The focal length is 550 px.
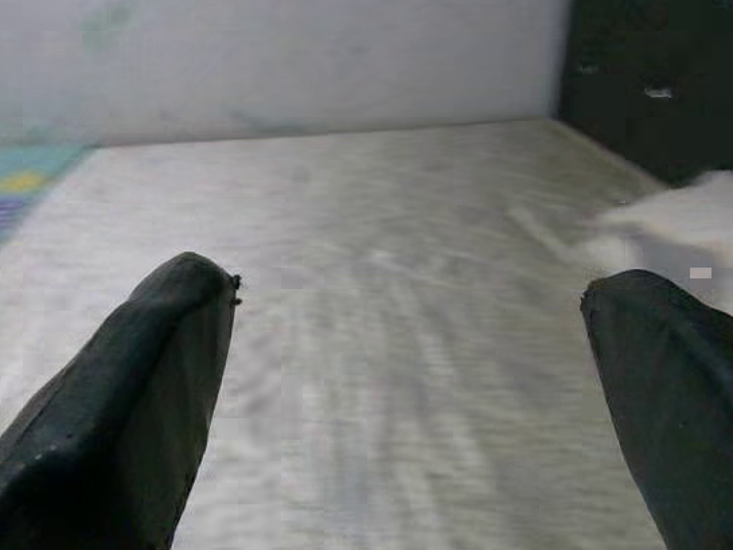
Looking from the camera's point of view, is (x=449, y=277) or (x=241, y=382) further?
(x=449, y=277)

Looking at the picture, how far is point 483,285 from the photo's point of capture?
0.78 meters

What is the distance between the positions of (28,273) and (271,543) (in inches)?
24.78

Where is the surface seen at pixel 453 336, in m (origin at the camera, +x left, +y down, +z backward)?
(-0.110, 0.077, -0.687)

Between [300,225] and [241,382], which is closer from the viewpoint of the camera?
[241,382]

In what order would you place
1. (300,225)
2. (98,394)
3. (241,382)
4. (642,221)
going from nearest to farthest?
(98,394) → (241,382) → (642,221) → (300,225)

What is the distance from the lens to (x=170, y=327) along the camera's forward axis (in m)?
0.07

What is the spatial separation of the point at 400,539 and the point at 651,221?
0.51 meters

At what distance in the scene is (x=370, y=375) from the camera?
62.8 cm

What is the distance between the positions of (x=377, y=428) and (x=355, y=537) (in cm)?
11.9

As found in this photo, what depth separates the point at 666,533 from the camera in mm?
80

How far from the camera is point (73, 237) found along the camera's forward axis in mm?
945

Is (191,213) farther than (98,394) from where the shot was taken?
Yes

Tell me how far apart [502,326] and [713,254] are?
248 millimetres

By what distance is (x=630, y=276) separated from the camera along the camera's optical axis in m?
0.10

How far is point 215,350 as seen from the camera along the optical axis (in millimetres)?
94

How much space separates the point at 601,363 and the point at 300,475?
46.2 cm

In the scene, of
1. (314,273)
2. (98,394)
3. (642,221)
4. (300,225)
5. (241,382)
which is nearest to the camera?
(98,394)

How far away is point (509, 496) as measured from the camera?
49.2 cm

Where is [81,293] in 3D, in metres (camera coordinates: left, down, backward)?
(0.414, 0.027, -0.794)

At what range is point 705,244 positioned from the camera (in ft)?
2.02

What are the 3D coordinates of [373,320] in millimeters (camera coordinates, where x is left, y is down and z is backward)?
(-9, 60, -717)

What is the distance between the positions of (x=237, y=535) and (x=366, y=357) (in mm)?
252
